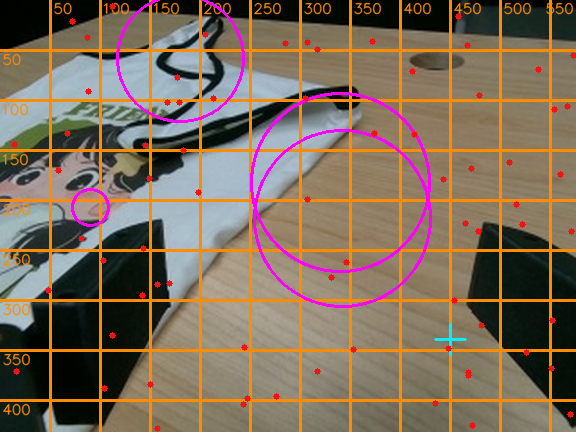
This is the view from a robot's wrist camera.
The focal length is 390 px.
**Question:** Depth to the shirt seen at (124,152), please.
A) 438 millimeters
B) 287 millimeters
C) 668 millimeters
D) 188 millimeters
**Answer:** B

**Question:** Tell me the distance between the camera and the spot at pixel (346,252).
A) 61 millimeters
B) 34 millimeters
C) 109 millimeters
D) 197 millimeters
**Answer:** D

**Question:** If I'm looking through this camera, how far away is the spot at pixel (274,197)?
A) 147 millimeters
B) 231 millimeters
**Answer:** B

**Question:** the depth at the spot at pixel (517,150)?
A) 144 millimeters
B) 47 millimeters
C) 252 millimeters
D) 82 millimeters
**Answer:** C

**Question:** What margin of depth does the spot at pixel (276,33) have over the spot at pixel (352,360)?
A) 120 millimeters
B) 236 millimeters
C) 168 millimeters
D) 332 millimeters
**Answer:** D

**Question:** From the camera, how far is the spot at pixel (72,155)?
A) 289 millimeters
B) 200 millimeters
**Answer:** A

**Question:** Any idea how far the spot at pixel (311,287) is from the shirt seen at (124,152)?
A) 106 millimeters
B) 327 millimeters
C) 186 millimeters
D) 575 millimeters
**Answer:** C

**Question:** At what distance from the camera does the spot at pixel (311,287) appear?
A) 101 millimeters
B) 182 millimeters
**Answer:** B

